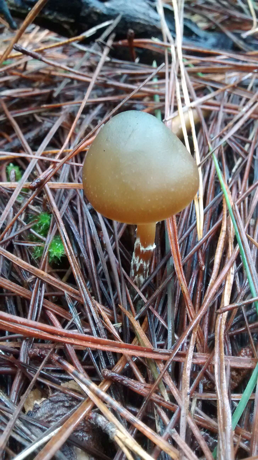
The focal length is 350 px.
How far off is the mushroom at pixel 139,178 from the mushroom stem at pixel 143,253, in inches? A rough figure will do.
1 inch
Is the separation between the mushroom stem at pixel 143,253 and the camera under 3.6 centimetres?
No
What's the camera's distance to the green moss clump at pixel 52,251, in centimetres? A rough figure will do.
9 centimetres
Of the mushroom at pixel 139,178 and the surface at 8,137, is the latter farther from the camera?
Yes
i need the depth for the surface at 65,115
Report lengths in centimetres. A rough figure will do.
11 centimetres
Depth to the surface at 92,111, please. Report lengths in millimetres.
115 millimetres
